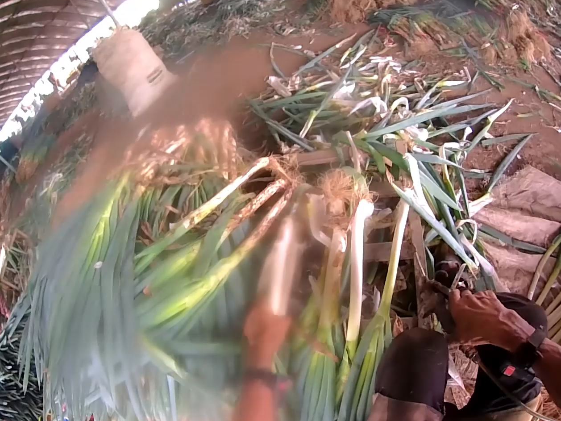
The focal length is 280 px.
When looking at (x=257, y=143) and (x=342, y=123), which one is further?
(x=257, y=143)

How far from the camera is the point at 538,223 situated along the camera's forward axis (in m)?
0.642

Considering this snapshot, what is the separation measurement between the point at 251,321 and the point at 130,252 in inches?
10.82

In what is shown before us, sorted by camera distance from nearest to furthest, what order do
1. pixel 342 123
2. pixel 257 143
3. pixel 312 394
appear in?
1. pixel 312 394
2. pixel 342 123
3. pixel 257 143

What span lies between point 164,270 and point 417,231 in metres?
0.555

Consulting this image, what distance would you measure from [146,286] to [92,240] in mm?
172

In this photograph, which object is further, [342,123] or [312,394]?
[342,123]

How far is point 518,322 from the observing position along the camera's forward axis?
0.854ft

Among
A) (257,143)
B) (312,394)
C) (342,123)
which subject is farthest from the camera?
(257,143)

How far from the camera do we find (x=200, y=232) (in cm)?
58.1

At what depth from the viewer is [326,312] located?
52.4 centimetres

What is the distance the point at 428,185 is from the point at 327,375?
21.30 inches

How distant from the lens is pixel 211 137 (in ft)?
2.880

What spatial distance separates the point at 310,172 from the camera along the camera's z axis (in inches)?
38.96

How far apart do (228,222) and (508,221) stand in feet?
2.953

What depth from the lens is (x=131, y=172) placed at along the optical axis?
668mm

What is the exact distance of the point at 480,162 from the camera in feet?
2.911

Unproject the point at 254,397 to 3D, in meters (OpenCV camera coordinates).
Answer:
(-0.039, 0.263, 0.323)

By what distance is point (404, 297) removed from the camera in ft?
2.435

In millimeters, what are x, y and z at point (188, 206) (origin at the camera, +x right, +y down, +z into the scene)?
(-220, -12, 638)

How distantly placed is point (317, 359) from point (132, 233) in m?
0.464

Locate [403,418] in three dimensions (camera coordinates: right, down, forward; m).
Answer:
(0.190, 0.320, 0.304)
